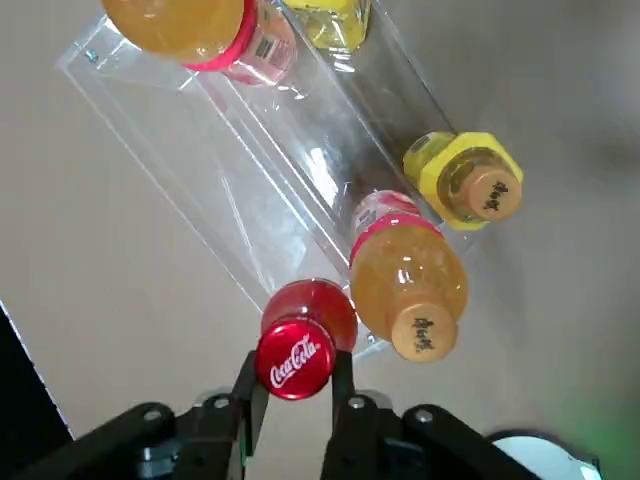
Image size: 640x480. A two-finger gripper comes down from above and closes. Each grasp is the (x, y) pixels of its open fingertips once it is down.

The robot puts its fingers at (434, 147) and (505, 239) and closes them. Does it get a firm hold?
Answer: Yes

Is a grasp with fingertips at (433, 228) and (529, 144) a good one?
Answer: No

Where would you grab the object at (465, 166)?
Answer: [[467, 128], [489, 243]]

